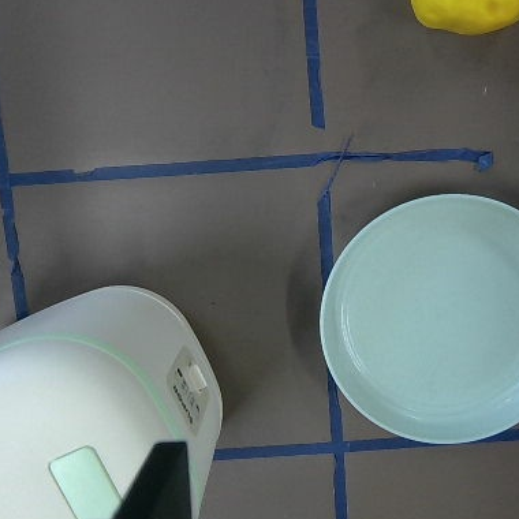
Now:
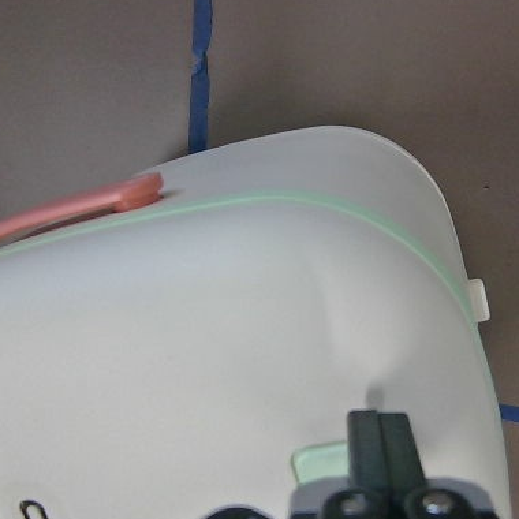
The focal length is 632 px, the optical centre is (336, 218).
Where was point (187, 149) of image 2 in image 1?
[16, 319]
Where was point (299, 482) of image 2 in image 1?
[54, 480]
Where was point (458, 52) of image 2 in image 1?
[173, 228]
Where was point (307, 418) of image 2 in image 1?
[50, 444]
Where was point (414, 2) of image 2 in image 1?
[139, 204]
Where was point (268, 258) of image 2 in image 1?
[18, 370]
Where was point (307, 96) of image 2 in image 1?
[88, 271]
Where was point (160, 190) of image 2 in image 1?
out of view
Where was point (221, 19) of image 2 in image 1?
[24, 236]
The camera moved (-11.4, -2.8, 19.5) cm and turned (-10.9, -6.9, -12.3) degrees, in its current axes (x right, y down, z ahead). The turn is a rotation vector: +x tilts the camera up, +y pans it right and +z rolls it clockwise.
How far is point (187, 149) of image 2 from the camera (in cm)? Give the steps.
Same point in image 1: (16, 319)
Lens distortion: small
With the camera's turn undone = (16, 319) rotated by (10.9, 6.9, 12.3) degrees = (106, 138)
Parallax in x = 106 − 187 = -81 px
Pixels from centre = 106 − 336 = -230 px
Depth = (focal length × move right − pixels from centre × move ahead) ÷ parallax = (632 × (-11.4) − (-230) × 19.5) ÷ (-81) = (-7204.8 − (-4485)) ÷ (-81) = -2719.8 ÷ (-81) = 33.6 cm
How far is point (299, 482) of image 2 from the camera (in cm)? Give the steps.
Same point in image 1: (54, 480)
Lens distortion: small
With the camera's turn undone = (54, 480) rotated by (10.9, 6.9, 12.3) degrees = (120, 289)
Parallax in y = 289 − 482 = -193 px
Pixels from centre = 289 − 218 = 71 px
Depth = (focal length × move down − pixels from centre × move ahead) ÷ parallax = (632 × (-2.8) − 71 × 19.5) ÷ (-193) = (-1769.6 − 1384.5) ÷ (-193) = -3154.1 ÷ (-193) = 16.3 cm
